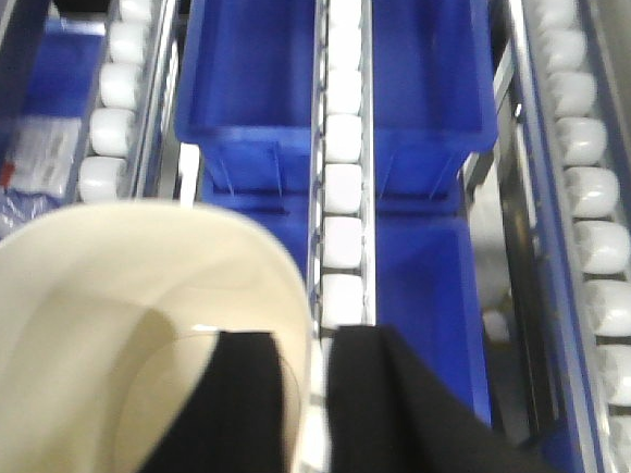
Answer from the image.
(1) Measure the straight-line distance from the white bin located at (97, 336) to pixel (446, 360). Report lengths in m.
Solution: 0.547
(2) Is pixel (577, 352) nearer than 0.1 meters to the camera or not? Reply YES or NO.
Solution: NO
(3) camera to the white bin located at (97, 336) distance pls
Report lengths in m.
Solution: 0.247
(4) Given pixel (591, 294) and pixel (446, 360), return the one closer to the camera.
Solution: pixel (591, 294)
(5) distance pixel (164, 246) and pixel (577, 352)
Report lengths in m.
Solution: 0.231
